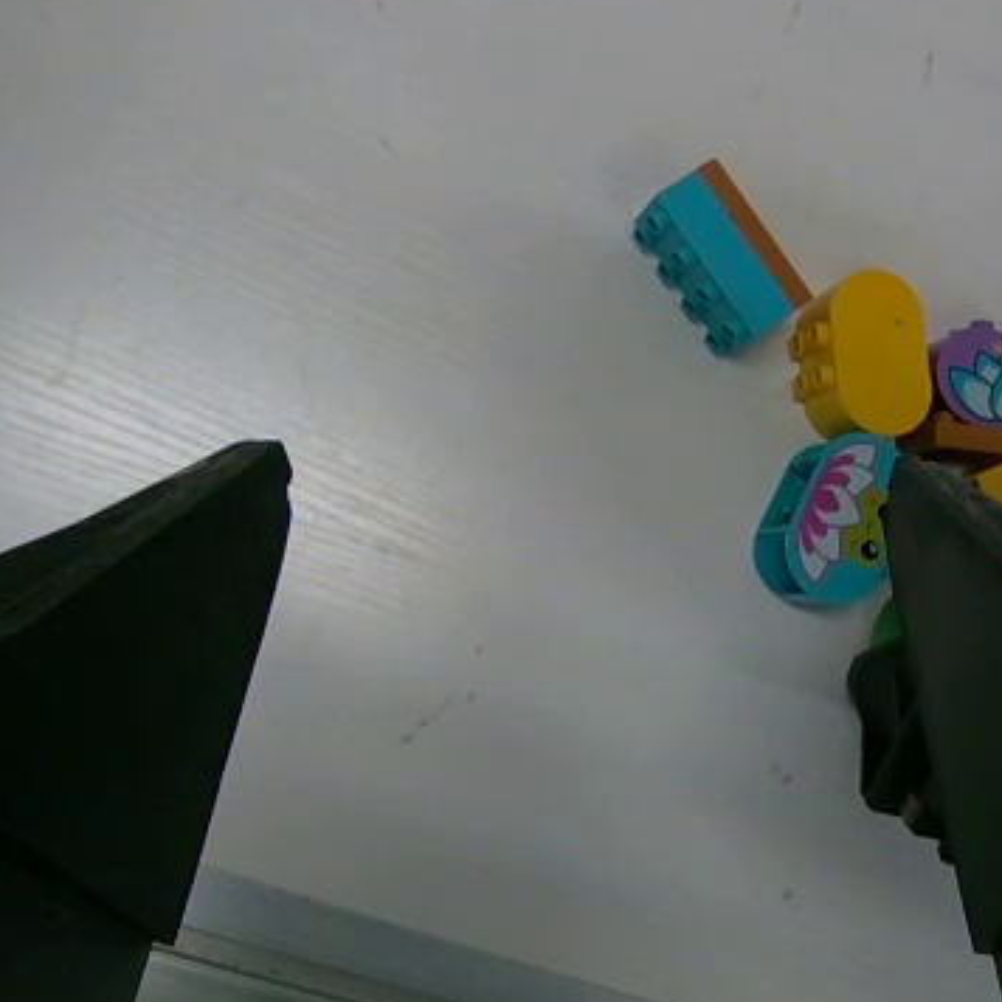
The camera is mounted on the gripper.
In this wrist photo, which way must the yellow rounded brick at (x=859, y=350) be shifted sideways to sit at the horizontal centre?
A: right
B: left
B
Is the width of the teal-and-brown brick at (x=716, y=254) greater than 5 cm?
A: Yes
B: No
B
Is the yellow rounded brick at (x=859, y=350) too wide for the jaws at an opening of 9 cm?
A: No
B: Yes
A
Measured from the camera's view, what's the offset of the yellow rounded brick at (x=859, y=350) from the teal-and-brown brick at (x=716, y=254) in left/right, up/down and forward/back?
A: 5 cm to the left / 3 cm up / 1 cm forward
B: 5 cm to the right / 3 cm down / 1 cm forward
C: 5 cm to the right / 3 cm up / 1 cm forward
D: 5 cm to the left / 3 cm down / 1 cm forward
B
